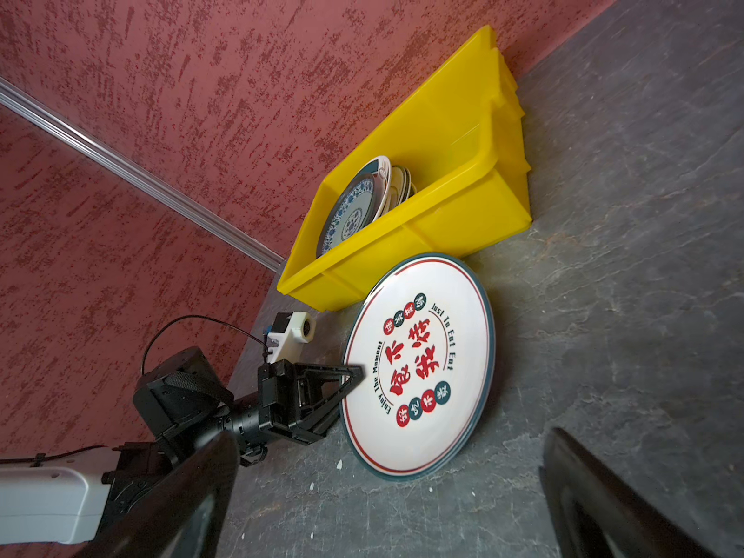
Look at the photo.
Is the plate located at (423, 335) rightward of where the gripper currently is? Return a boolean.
true
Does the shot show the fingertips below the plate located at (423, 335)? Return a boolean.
true
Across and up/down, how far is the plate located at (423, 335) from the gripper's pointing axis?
right 4.2cm / down 11.0cm
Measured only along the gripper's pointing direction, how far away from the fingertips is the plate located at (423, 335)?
approximately 19.4cm
